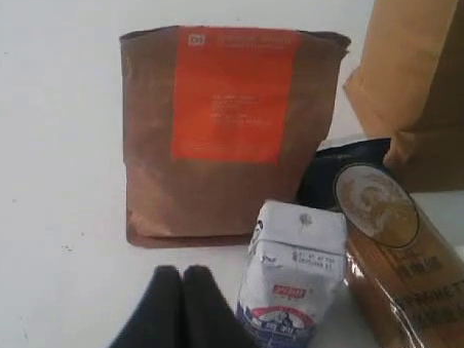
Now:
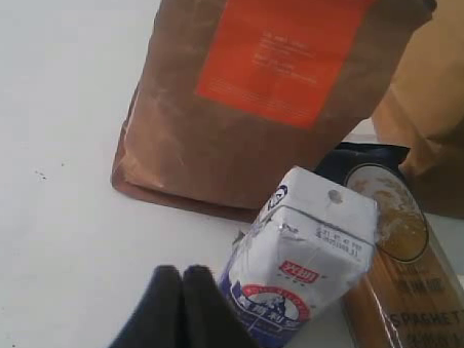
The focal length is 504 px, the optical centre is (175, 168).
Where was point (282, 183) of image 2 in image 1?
[259, 218]
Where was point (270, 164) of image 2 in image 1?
[255, 195]
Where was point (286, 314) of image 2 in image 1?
[294, 325]
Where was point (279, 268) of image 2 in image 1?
[273, 291]
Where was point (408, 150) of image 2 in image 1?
[389, 140]
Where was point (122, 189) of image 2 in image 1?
[138, 242]
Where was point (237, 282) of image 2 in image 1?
[247, 307]
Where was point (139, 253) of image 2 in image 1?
hidden
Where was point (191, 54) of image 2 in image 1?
[159, 127]
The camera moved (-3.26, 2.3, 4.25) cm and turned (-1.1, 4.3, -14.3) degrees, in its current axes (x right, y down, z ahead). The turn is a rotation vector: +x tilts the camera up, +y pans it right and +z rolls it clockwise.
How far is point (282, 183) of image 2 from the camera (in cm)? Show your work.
Match in image 1: (259, 218)
Lens distortion: small
Corrected for the turn = (259, 218) rotated by (1.1, -4.3, 14.3) degrees = (207, 222)
Shift in x = 207 - 282 = -75 px
Pixels from centre = 207 - 175 = 32 px
Depth = (focal length × move right - pixels from centre × move ahead) / shift = (504 × (-3.26) - 32 × 4.25) / (-75) = (-1643.04 - 136) / (-75) = -1779.04 / (-75) = 23.7 cm
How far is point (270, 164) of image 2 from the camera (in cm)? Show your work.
Match in image 1: (255, 195)
Lens distortion: small
Corrected for the turn = (255, 195) rotated by (1.1, -4.3, 14.3) degrees = (209, 199)
Shift in x = 209 - 270 = -61 px
Pixels from centre = 209 - 175 = 34 px
Depth = (focal length × move right - pixels from centre × move ahead) / shift = (504 × (-3.26) - 34 × 4.25) / (-61) = (-1643.04 - 144.5) / (-61) = -1787.54 / (-61) = 29.3 cm
